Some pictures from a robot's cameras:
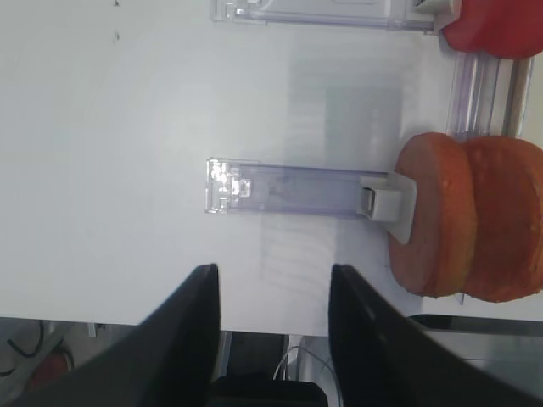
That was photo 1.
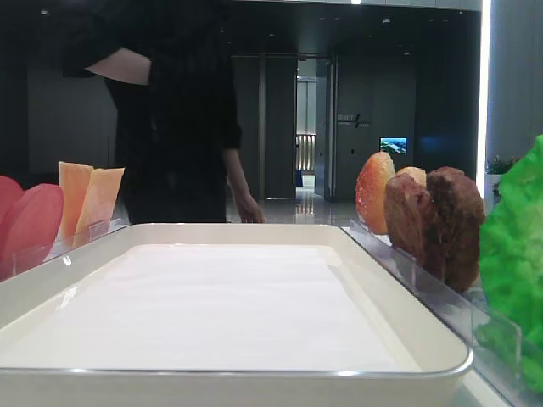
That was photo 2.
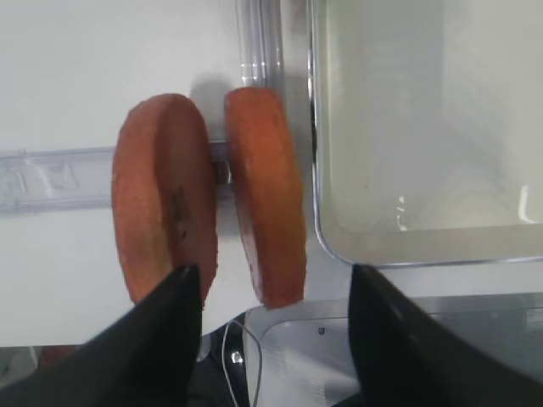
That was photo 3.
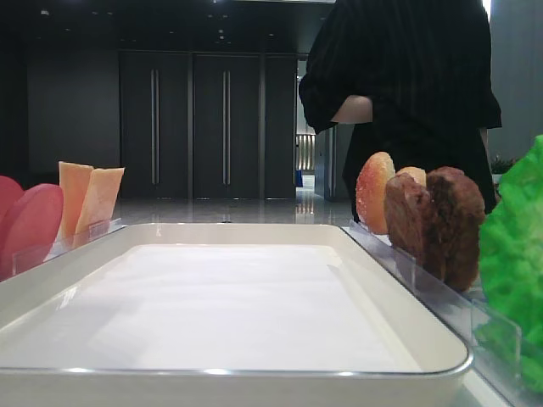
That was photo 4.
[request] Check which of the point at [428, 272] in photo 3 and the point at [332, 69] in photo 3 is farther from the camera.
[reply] The point at [428, 272] in photo 3.
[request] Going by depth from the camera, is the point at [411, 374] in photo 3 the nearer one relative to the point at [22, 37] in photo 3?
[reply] Yes.
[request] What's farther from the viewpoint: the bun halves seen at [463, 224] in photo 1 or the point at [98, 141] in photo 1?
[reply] The point at [98, 141] in photo 1.
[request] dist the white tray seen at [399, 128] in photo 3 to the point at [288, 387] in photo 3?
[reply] Approx. 45.6 cm.
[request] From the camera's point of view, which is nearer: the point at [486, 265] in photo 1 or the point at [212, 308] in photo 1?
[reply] The point at [212, 308] in photo 1.
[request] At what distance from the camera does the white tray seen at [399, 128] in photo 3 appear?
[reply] Approx. 22.4 cm.
